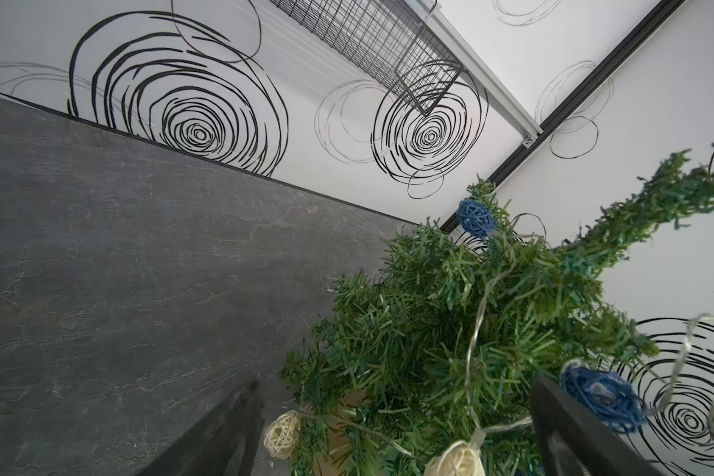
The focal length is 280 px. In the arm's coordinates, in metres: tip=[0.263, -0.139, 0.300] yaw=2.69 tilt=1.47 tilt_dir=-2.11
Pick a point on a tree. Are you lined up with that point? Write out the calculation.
Tree: at (387, 351)
Where the gripper would land if lowered vertically: below the picture
Error right in the picture ≈ 0.045 m
Error up in the picture ≈ 0.063 m
Picture right, in the arm's axes = (cos(yaw), sin(yaw)) = (cos(2.69), sin(2.69)) = (-0.900, 0.436)
Picture up, in the arm's axes = (-sin(yaw), cos(yaw)) = (-0.436, -0.900)
Move = error right * picture right + error up * picture up = 0.045 * (-0.900, 0.436) + 0.063 * (-0.436, -0.900) = (-0.068, -0.037) m
Target = tip + move = (0.263, -0.139) + (-0.068, -0.037) = (0.195, -0.176) m
Length of the move = sqrt((-0.068)^2 + (-0.037)^2) = 0.077 m
Lined up (within 0.02 m)? 0.077 >= 0.02, so no
